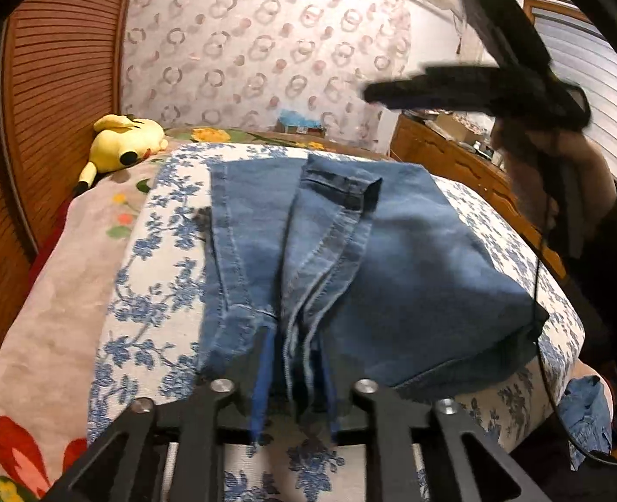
Input: Guess how far the spot at pixel <426, 342> is from the lens. Round it. Answer in a sentence.
Output: The depth of the spot at pixel <426, 342> is 15 cm.
Input: Which is at a greater distance from the camera, the spot at pixel <271, 420> or the spot at pixel <263, 79>? Answer in a sentence.
Output: Comparing how far the spot at pixel <271, 420> and the spot at pixel <263, 79> are from the camera, the farther is the spot at pixel <263, 79>.
Input: How far apart, point to point, are the wooden dresser at <445, 151> and the spot at pixel <134, 85>? Round it. Answer in a sentence.
Output: The distance of the wooden dresser at <445, 151> from the spot at pixel <134, 85> is about 233 cm.
Input: Can you see whether the wooden dresser at <445, 151> or the spot at pixel <99, 102> is farther from the camera? Answer in a sentence.
Output: As for the wooden dresser at <445, 151> and the spot at pixel <99, 102>, the farther away is the wooden dresser at <445, 151>.
